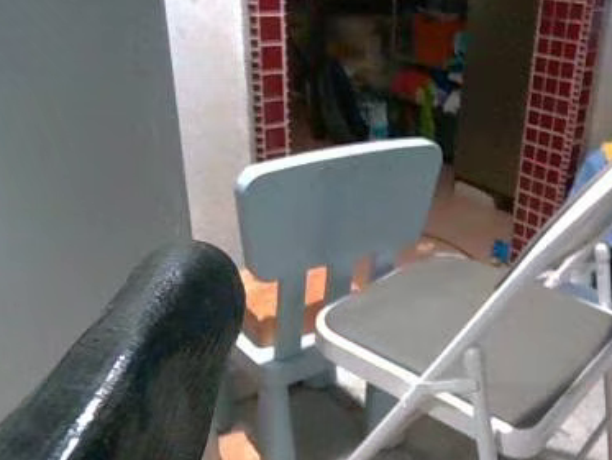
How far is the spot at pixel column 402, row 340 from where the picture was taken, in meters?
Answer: About 0.900 meters.
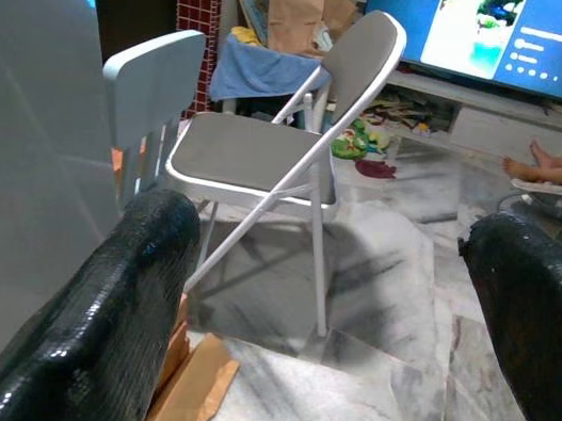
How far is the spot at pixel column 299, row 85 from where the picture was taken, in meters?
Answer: About 1.703 meters.
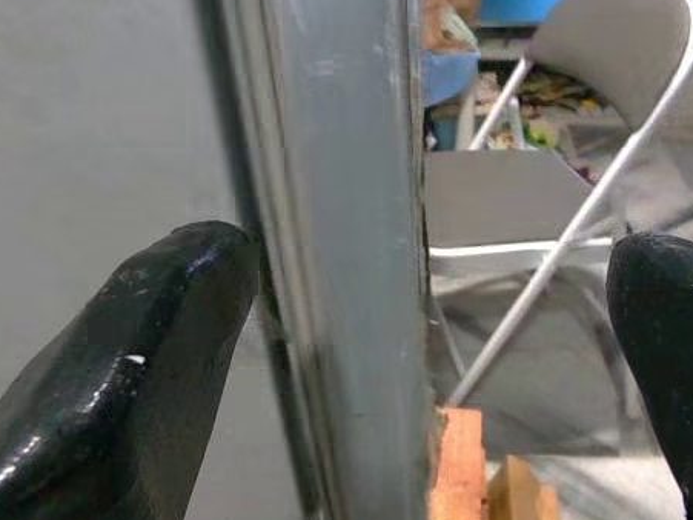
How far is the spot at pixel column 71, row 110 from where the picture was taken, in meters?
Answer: About 0.111 meters.
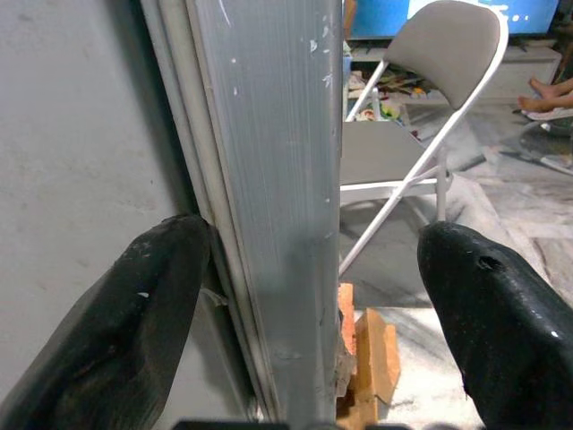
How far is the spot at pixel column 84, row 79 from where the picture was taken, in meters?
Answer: About 0.089 meters.
